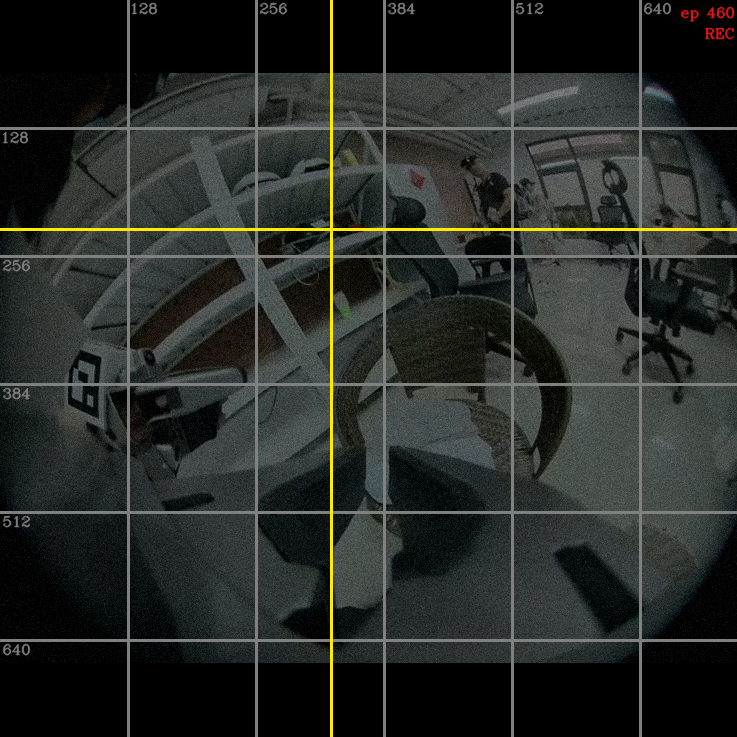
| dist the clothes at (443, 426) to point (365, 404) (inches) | 35.1 |
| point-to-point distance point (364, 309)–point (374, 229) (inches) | 18.9 |
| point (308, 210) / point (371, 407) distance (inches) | 60.6 |
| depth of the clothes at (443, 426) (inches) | 16.1 |
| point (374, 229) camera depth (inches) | 33.2 |
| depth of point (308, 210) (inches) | 39.0 |
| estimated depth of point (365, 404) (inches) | 49.5 |
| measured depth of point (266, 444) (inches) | 39.2 |
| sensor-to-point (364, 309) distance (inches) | 40.6 |
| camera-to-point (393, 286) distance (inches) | 45.5 |
